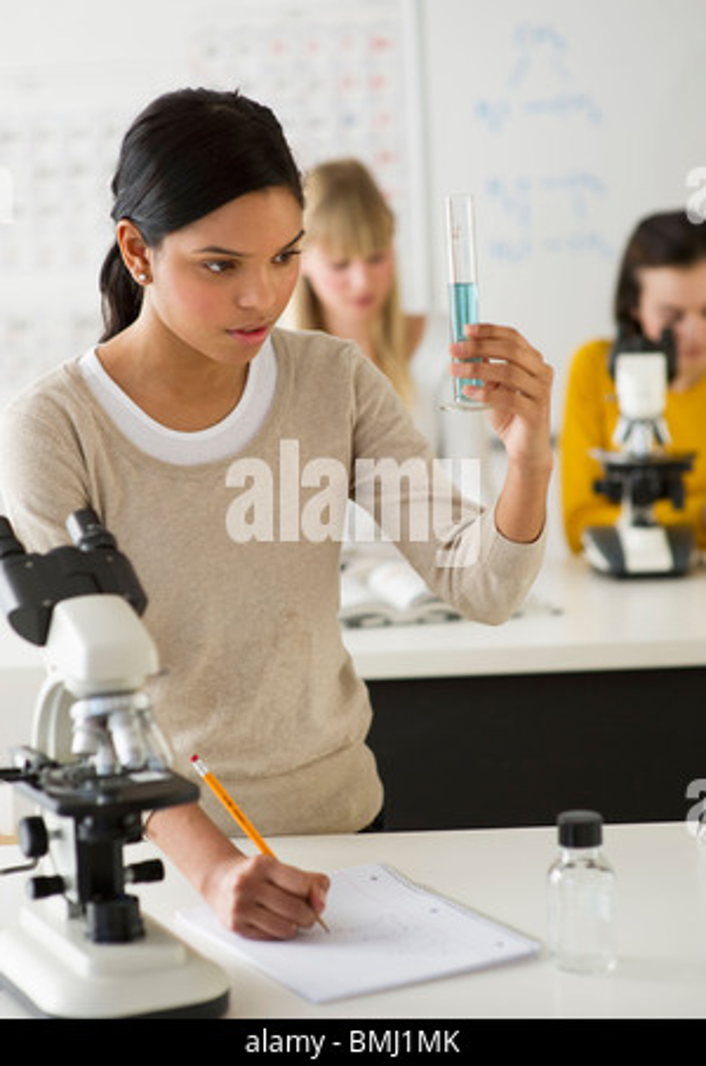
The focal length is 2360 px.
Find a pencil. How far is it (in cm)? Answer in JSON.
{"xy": [238, 815], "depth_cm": 185.4}
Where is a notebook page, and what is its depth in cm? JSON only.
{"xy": [375, 940], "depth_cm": 178.3}
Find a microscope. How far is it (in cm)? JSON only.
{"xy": [641, 469], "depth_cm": 318.4}
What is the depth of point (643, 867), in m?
1.931
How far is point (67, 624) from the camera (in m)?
1.628
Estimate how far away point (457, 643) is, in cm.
273.5
